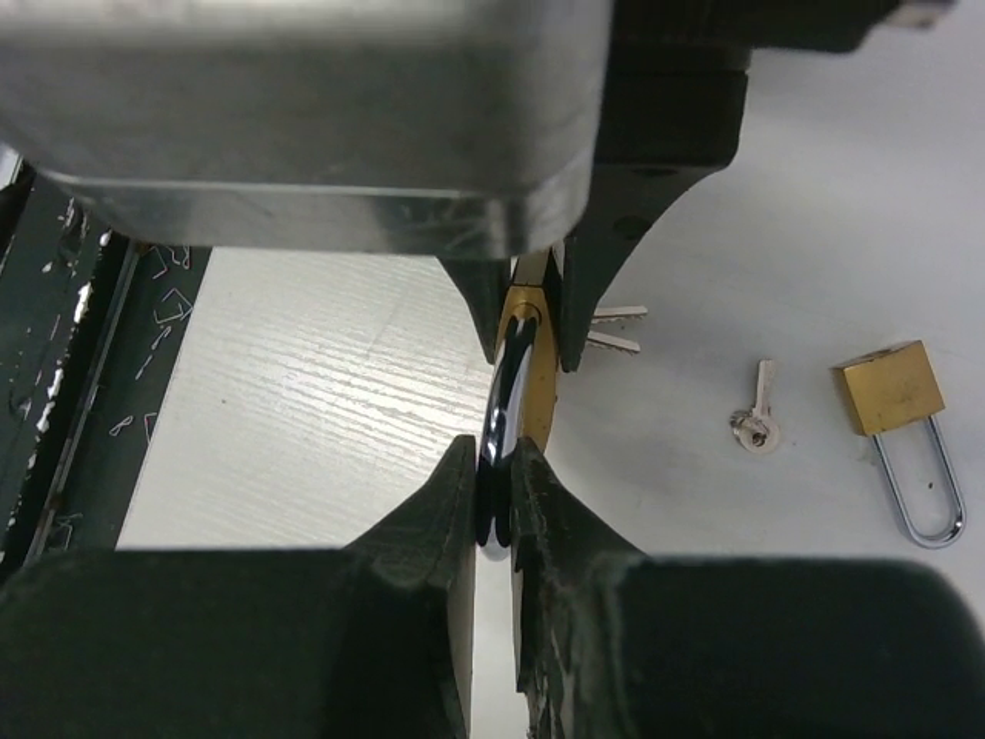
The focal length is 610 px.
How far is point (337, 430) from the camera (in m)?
0.235
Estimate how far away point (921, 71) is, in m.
0.222
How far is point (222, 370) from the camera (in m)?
0.240
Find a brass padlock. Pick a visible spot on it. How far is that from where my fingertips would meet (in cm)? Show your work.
Where the fingertips would meet: pixel (495, 452), depth ≈ 14.9 cm
Brass padlock: pixel (890, 388), depth ≈ 20.6 cm
Ahead = object depth − fingertip depth = 20.6 − 14.9 = 5.7 cm
Right of the fingertips ≈ 13.6 cm
Down from the fingertips ≈ -1.4 cm
Total distance = √(ahead² + right² + down²) = √(5.7² + 13.6² + (-1.4)²) = 14.8 cm
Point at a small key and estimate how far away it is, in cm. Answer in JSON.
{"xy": [754, 427], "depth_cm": 21.7}
